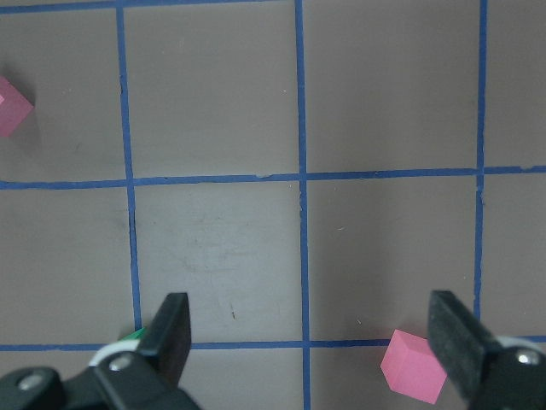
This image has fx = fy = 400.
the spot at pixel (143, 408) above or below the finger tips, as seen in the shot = Below.
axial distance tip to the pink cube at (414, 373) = 303 mm.
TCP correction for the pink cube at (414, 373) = Right: 151 mm and down: 242 mm.
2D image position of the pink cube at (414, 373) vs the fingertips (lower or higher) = Lower.
